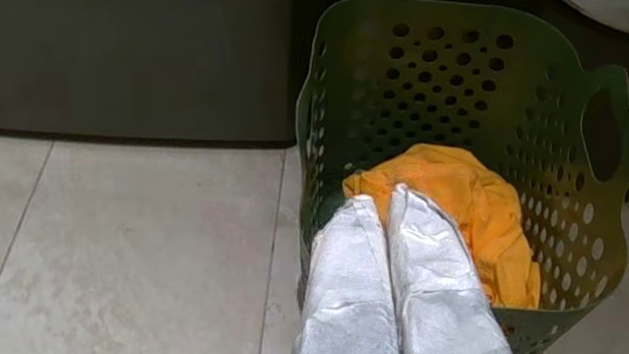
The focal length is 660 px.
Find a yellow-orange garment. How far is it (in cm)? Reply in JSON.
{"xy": [437, 170], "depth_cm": 72.8}
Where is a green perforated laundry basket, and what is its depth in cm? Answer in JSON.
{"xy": [433, 71], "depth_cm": 78.7}
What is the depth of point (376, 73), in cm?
78.9
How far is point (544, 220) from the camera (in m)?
0.710
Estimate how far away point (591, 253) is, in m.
0.594
